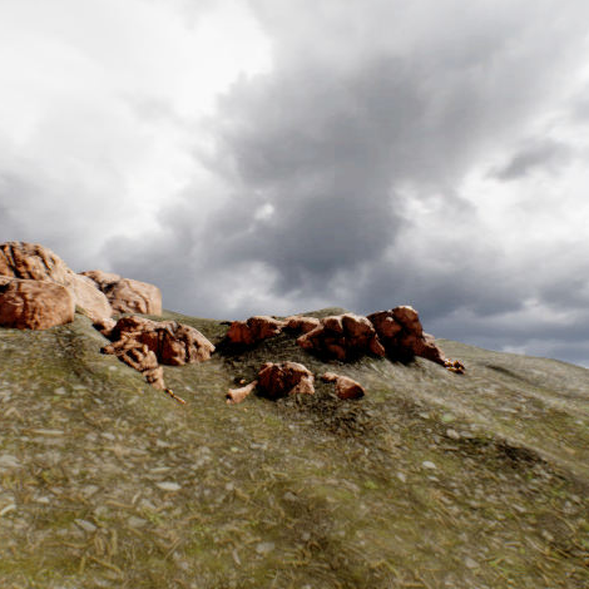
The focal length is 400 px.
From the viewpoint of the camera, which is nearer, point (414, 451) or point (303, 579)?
point (303, 579)

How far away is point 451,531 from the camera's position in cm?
2775

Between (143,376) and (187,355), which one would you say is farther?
(187,355)

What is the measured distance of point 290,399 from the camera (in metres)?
43.9

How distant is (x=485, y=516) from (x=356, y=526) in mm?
10393

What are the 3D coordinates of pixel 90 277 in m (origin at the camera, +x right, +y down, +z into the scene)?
(-40.31, -3.44, 80.73)

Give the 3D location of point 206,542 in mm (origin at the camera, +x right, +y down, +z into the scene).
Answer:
(-5064, 14251, 24757)

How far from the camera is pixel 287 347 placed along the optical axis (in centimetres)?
5380

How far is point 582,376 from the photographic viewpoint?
77.4m

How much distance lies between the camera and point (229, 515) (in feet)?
88.9

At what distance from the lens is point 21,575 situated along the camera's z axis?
19.7 m

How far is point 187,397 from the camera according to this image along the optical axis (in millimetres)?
42461

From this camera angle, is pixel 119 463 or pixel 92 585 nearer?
pixel 92 585

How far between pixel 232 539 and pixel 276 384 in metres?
20.9

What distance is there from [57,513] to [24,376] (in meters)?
16.3

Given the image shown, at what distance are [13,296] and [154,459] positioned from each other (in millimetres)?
29507

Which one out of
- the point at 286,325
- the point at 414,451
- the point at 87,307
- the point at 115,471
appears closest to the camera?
the point at 115,471

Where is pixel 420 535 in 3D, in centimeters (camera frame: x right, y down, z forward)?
(808, 1532, 2688)

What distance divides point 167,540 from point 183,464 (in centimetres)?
737

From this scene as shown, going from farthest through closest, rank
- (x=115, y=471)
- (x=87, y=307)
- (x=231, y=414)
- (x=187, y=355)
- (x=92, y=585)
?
(x=87, y=307), (x=187, y=355), (x=231, y=414), (x=115, y=471), (x=92, y=585)

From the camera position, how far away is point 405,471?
111 feet

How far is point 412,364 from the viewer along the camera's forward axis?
55.7 m

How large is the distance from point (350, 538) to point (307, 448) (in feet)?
34.6
